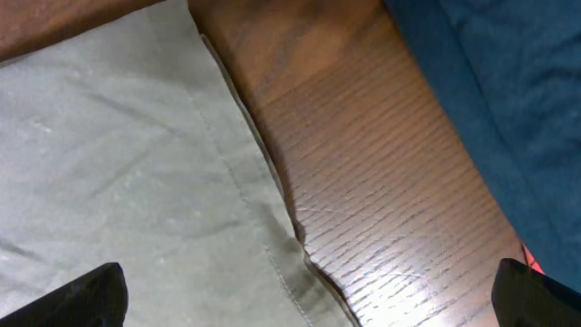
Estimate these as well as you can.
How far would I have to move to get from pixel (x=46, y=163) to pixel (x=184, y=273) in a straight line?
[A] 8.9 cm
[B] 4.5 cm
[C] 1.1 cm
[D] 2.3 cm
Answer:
A
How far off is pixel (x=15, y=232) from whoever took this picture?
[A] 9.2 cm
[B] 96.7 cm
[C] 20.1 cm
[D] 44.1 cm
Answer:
C
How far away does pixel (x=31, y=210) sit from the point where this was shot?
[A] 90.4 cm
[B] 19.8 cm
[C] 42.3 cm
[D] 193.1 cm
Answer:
B
